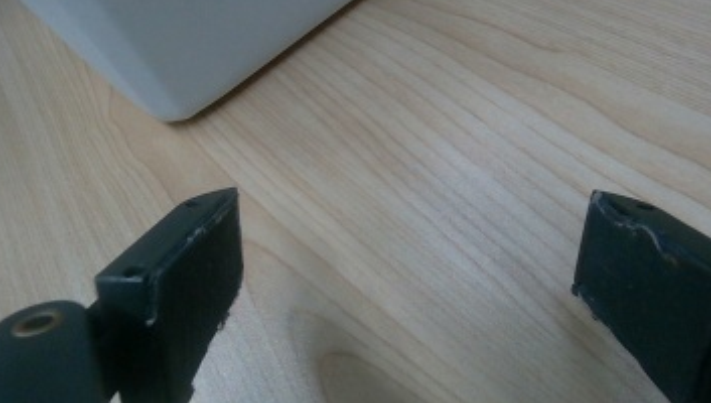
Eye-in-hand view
- Compute the norm of the vector from point (9,125) to point (307,73). In centimetres, please. Number only.
= 14.2
- the depth at point (307,73), in centimetres? Number only.
= 17.9
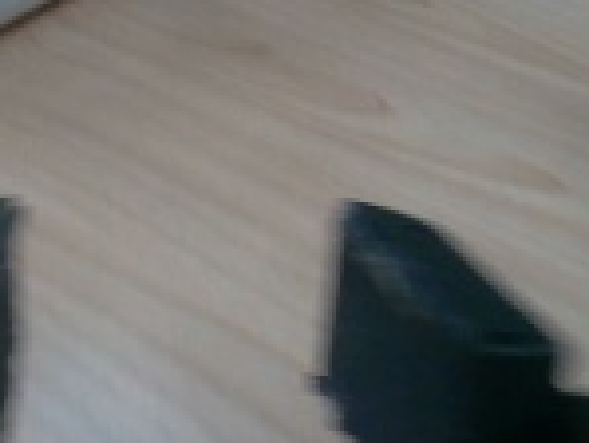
- Compute the norm of the vector from point (492,219) to point (247,25). In centimetres, please. Number only.
= 10.1
- the depth at point (492,219), in centimetres? Number only.
= 23.2
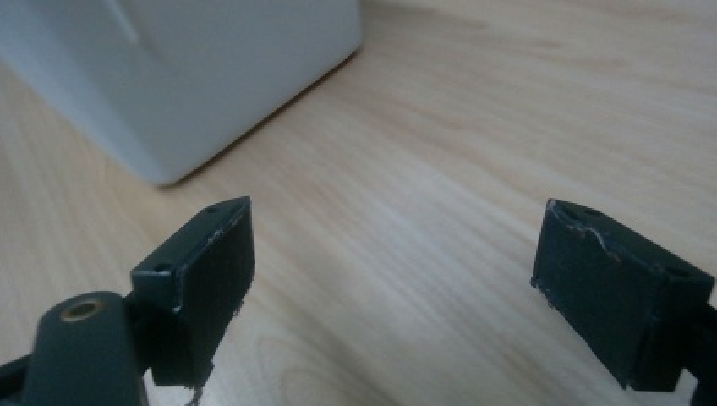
- Compute the norm of the vector from point (369,342) to point (53,369). In centimetres, please. Number only.
= 8.8
- the depth at point (369,342), in centimetres? Number only.
= 12.2
